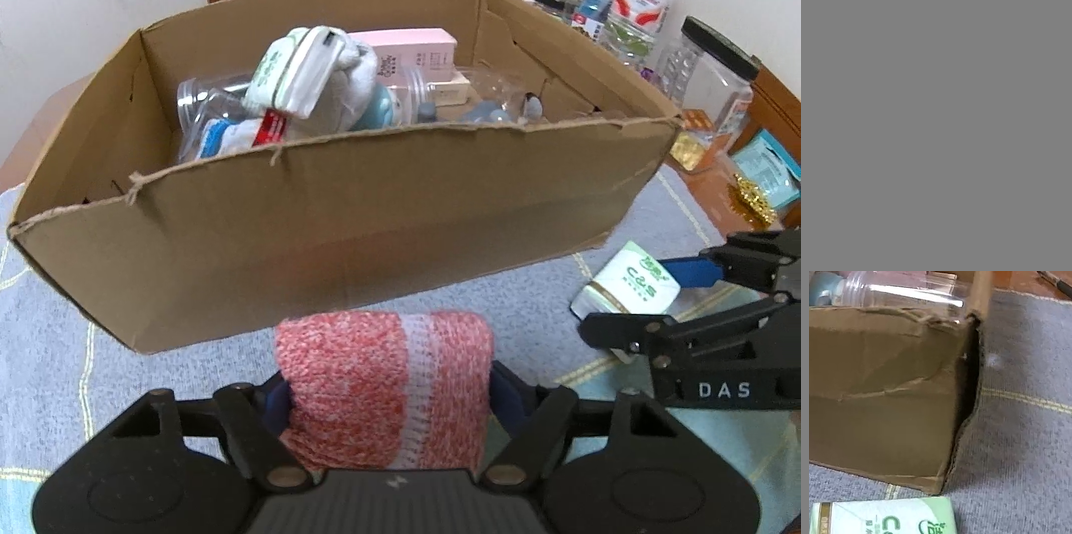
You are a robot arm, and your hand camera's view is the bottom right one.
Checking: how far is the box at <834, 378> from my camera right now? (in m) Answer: 0.125 m
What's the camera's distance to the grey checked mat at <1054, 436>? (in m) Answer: 0.214 m
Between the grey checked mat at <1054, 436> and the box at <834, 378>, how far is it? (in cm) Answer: 14.5 cm
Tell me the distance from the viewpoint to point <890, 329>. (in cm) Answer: 10.8 cm
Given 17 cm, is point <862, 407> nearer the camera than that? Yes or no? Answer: Yes
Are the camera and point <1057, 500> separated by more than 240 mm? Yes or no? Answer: No
